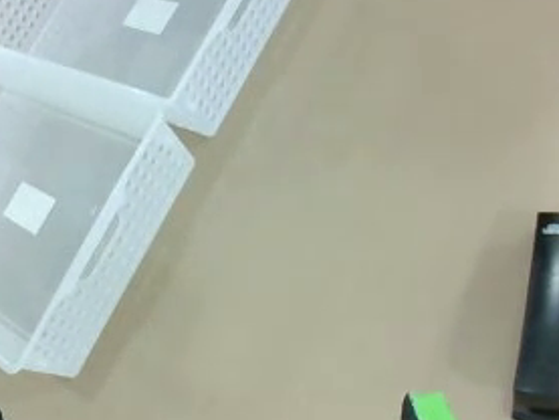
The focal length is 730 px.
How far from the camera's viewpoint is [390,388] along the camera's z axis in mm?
440

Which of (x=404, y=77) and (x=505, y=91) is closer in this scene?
(x=505, y=91)

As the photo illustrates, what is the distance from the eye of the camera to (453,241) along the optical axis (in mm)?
460

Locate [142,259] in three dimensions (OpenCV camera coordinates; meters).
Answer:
(-0.103, 0.037, 0.545)

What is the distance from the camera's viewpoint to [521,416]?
15.65 inches

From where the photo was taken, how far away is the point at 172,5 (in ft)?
2.092

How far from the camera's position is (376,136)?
1.675 feet

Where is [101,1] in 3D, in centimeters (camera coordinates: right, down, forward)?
(-17.0, -20.5, 68.1)

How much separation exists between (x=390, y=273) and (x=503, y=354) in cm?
9.1

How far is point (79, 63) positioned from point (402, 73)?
0.310m

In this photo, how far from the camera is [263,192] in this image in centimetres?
52.8

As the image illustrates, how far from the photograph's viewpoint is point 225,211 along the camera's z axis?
534 millimetres

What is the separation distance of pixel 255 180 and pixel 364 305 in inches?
5.08

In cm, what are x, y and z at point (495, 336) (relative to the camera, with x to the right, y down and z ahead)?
(13.2, 7.6, 42.8)

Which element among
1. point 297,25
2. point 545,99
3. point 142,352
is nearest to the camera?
point 545,99

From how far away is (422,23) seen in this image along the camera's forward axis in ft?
1.741

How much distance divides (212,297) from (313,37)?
21.8 centimetres

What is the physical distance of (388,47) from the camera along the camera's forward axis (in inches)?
21.05

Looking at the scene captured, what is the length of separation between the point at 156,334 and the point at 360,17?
286mm

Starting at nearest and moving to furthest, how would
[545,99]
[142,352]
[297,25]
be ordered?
[545,99], [142,352], [297,25]

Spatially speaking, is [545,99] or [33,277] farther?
[33,277]

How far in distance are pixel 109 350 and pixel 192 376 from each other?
74 mm

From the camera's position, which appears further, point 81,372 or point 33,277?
point 33,277
